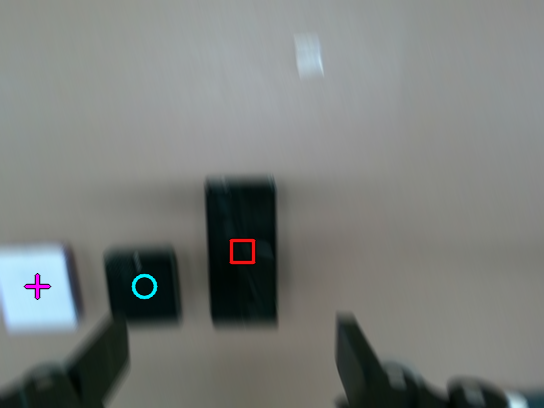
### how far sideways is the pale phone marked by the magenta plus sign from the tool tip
22.0 centimetres to the left.

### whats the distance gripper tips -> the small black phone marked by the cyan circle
Roughly 23.8 centimetres.

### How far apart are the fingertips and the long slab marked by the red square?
Roughly 19.5 centimetres.

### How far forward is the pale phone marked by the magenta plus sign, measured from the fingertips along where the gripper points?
Roughly 20.2 centimetres.

